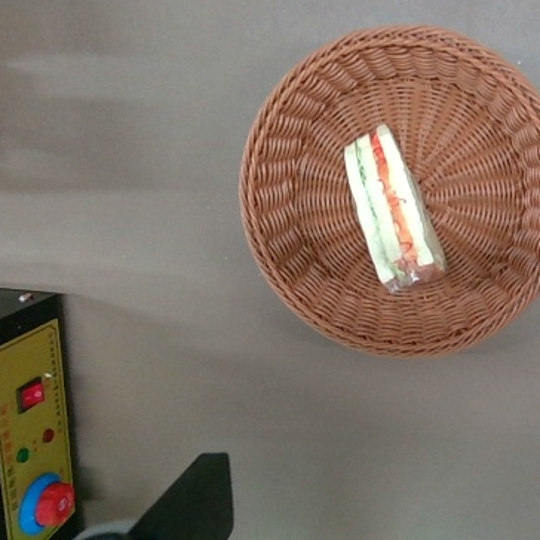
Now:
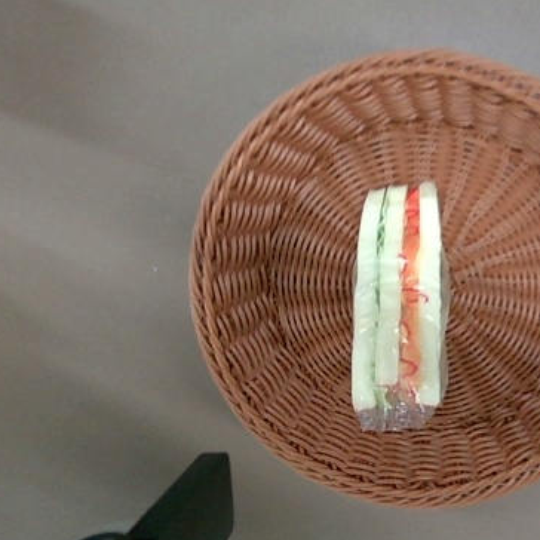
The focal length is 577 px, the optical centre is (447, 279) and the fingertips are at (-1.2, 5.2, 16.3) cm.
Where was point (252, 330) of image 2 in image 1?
[305, 272]
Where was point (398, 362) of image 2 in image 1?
[399, 244]
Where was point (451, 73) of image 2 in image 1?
[365, 45]
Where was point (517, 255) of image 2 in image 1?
[462, 152]
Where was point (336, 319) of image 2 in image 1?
[358, 245]
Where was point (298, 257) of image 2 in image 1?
[317, 212]
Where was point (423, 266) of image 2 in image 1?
[395, 181]
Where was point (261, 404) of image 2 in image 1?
[330, 317]
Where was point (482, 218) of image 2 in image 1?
[429, 136]
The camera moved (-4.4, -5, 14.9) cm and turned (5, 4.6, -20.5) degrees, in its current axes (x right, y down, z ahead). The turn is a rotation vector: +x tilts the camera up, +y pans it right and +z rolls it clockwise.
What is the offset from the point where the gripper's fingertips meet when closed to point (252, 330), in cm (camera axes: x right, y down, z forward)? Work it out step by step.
Match in image 1: (305, 272)
Lens distortion: small
With the camera's turn undone = (305, 272) rotated by (-5, -4.6, 20.5) degrees = (259, 263)
Shift in y = 263 - 330 = -67 px
Pixels from centre = 263 - 279 = -16 px
Depth = (focal length * move down - pixels from centre * move ahead) / shift = (577 * (-5) - (-16) * 14.9) / (-67) = (-2885 - (-238.4)) / (-67) = -2646.6 / (-67) = 39.5 cm
Right of the camera = (x - centre x) * depth / focal length = (252 - 447) * 39.5 / 577 = -13.3 cm
Down from the camera = (y - centre y) * depth / focal length = (330 - 279) * 39.5 / 577 = 3.5 cm
Offset = (right, down, depth) - fingertips = (-13.3, 3.5, 39.5) - (-1.2, 5.2, 16.3) = (-12.1, -1.7, 23.2) cm
Between the fingers? no
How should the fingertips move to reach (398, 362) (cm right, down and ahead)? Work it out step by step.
Match in image 1: (399, 244)
Lens distortion: small
With the camera's turn undone = (399, 244) rotated by (-5, -4.6, 20.5) degrees = (360, 270)
Shift in y = 270 - 362 = -92 px
Pixels from centre = 270 - 279 = -9 px
Depth = (focal length * move down - pixels from centre * move ahead) / shift = (577 * (-5) - (-9) * 14.9) / (-92) = (-2885 - (-134.1)) / (-92) = -2750.9 / (-92) = 29.9 cm
Right of the camera = (x - centre x) * depth / focal length = (398 - 447) * 29.9 / 577 = -2.5 cm
Down from the camera = (y - centre y) * depth / focal length = (362 - 279) * 29.9 / 577 = 4.3 cm
Offset = (right, down, depth) - fingertips = (-2.5, 4.3, 29.9) - (-1.2, 5.2, 16.3) = (-1.3, -0.9, 13.6) cm
Between the fingers? no
